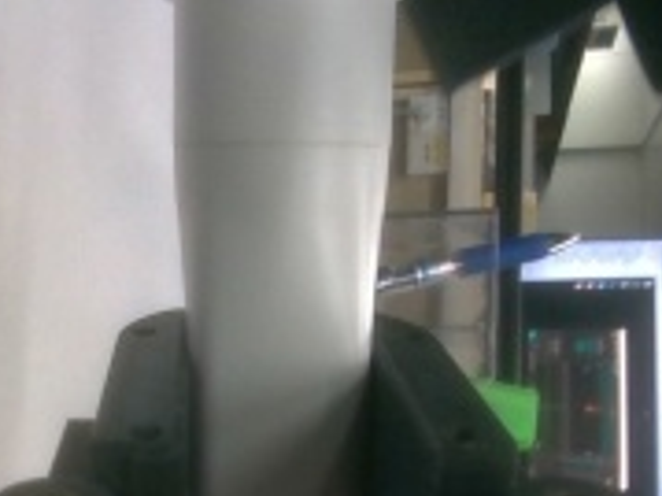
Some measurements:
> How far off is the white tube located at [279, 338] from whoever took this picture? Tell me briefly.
About 3.2 inches from the camera.
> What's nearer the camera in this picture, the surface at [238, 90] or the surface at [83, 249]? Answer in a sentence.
It's the surface at [238, 90].
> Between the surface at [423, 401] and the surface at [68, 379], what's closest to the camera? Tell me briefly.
Looks like the surface at [423, 401].
